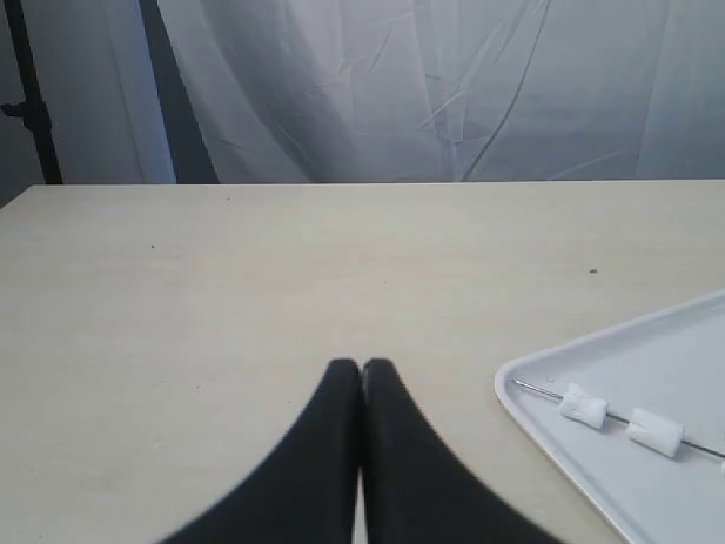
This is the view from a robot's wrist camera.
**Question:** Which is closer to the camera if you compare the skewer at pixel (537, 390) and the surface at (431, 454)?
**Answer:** surface at (431, 454)

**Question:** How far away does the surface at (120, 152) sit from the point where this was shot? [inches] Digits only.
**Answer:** 34.6

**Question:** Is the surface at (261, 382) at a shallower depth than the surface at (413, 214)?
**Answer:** yes

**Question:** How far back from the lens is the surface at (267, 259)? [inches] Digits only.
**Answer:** 21.3

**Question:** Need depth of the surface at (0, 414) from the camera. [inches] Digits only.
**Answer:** 14.9

